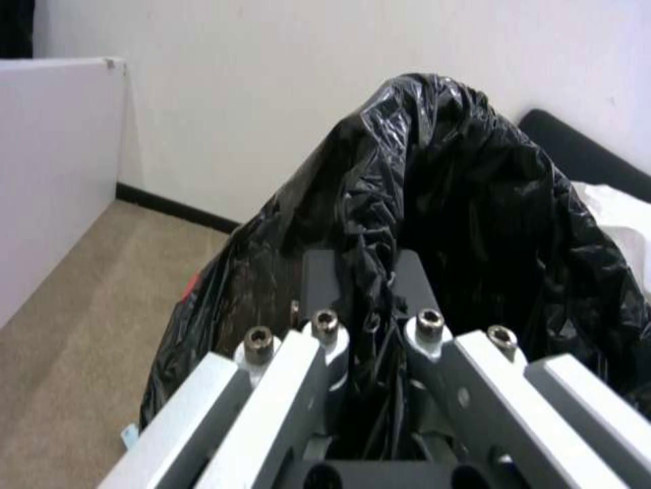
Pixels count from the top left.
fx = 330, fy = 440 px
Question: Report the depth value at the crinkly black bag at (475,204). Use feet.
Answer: Approx. 0.7 feet

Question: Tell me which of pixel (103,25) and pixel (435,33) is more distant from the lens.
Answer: Pixel (435,33)

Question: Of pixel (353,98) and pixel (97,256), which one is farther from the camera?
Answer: Pixel (353,98)

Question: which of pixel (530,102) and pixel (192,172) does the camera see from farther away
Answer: Pixel (530,102)

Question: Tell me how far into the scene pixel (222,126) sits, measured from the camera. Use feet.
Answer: Approx. 4.3 feet

